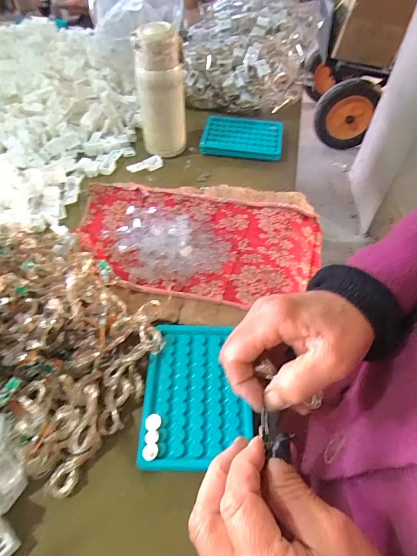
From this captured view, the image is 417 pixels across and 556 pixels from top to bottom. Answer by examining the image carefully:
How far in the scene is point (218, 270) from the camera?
0.42 m

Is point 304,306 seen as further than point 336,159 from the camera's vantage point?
No

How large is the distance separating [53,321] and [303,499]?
0.25 m

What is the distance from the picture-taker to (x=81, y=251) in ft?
1.39

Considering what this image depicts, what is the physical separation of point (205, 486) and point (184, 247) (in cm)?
28.3

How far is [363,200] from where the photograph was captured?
144.4 centimetres

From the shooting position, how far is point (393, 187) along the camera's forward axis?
1192mm

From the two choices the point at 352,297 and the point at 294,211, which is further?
the point at 294,211

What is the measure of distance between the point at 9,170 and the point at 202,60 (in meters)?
0.37

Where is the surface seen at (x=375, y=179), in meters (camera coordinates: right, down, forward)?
(0.643, -0.380, 1.352)

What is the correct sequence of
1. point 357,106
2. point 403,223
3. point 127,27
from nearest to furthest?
point 403,223 < point 127,27 < point 357,106

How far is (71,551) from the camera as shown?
26.4cm

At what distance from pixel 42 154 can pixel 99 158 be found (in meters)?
0.09

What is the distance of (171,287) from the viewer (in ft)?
1.33

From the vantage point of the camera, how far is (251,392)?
25.4 cm

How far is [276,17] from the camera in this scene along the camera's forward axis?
27.47 inches

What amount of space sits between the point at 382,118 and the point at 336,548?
148.5 centimetres

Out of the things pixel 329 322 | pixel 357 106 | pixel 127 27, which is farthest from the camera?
pixel 357 106

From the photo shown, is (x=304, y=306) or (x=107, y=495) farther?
(x=107, y=495)

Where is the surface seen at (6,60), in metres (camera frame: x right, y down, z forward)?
(-0.332, -0.357, 0.577)

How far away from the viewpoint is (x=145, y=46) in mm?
453

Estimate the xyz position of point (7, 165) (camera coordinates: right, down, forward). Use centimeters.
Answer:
(-28.4, -15.9, 49.6)

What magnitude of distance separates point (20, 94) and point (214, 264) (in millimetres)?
456
